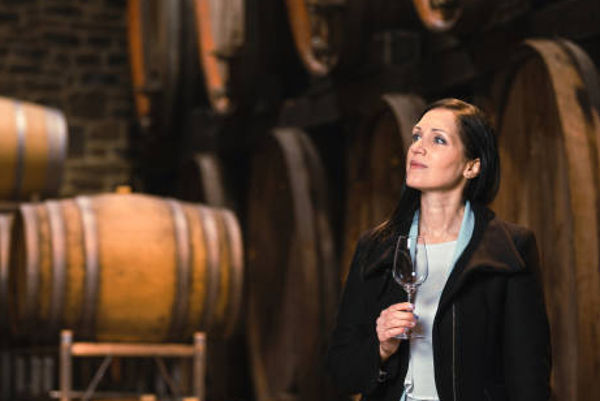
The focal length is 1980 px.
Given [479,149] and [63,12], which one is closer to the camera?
[479,149]

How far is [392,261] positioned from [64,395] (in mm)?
4138

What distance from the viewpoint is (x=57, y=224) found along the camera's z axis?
7454 mm

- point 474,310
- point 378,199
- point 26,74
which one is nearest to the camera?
point 474,310

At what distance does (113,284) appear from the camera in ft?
24.5

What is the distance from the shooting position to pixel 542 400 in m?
3.18

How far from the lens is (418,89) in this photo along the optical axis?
7.56m

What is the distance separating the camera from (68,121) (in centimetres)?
1491

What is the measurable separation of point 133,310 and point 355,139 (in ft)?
3.53

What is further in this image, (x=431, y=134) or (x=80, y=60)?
(x=80, y=60)

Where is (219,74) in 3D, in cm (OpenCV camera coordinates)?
(-42, -66, 1035)

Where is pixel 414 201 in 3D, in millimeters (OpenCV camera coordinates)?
(202, 1, 3493)

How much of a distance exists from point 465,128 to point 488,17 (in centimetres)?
312

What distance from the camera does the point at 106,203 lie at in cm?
763

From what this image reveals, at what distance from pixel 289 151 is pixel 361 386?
536cm

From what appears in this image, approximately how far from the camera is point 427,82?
7.46 meters

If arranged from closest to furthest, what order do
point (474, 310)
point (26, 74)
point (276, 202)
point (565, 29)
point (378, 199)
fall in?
point (474, 310), point (565, 29), point (378, 199), point (276, 202), point (26, 74)

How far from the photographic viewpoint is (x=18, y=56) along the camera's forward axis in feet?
48.8

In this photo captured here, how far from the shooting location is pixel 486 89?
6.82 metres

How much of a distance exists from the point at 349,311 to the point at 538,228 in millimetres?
2389

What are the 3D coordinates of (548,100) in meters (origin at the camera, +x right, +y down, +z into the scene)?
(0.70, -0.28, 5.60)

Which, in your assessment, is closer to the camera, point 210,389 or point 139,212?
point 139,212

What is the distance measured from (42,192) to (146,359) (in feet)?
3.87
